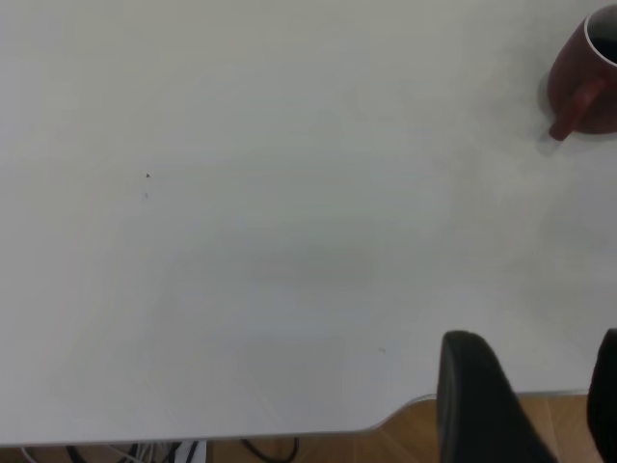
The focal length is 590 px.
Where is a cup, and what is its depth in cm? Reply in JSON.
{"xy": [582, 83], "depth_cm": 51.9}
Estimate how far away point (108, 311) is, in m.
0.495
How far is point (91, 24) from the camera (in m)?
0.627
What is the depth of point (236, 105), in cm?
58.4
